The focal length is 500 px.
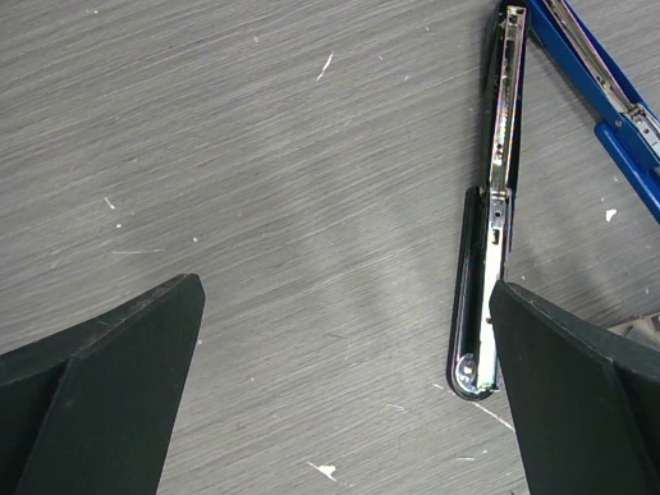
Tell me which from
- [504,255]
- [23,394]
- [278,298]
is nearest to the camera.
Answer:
[23,394]

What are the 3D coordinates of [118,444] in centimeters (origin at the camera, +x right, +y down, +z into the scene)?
(-4.1, 3.8, 10.0)

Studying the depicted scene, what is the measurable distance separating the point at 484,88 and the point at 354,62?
10.0cm

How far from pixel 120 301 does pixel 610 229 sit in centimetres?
36.4

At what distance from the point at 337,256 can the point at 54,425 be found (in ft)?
0.95

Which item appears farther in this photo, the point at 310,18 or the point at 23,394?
the point at 310,18

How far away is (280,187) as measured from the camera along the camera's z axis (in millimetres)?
368

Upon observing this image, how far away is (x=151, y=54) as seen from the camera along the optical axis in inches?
14.66

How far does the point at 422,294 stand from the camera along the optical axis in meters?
0.36

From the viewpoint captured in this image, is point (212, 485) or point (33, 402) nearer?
point (33, 402)

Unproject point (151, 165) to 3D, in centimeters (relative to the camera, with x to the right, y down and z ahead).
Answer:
(-13.0, -6.0, 36.9)

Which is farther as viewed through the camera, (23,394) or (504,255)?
(504,255)

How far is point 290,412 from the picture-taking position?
360 millimetres

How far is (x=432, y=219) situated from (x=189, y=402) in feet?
0.71

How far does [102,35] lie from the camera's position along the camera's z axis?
37.3 cm

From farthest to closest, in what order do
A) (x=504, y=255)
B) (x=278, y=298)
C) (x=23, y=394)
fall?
(x=278, y=298)
(x=504, y=255)
(x=23, y=394)

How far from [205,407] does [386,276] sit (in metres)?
0.16

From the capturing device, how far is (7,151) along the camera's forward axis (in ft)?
1.21

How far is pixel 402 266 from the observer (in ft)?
1.20

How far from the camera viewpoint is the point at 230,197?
0.37 m

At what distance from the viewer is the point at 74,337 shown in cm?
9.7

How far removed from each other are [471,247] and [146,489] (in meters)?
0.28

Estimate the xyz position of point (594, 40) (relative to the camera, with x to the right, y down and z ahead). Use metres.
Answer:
(0.190, -0.149, 0.345)
